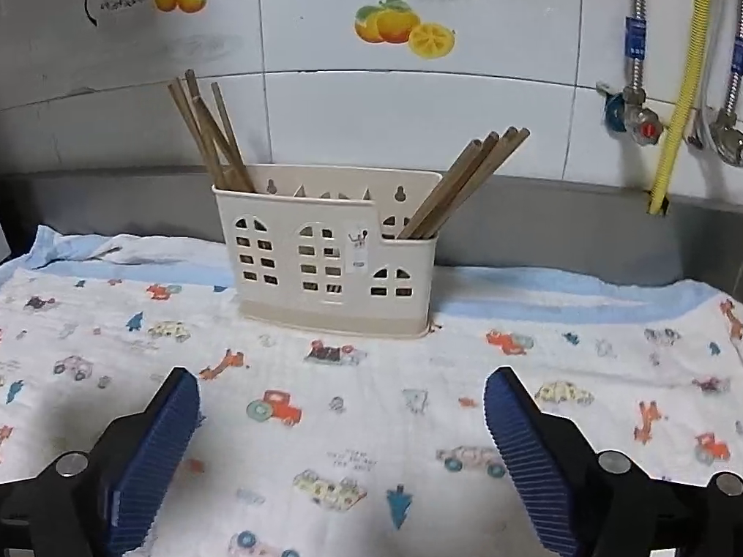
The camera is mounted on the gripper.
Query: Width of the cream plastic utensil holder please.
Result: 18.7 centimetres.
Query: Please tell me the depth of the cream plastic utensil holder as seen from the camera.
Result: 38.9 centimetres.
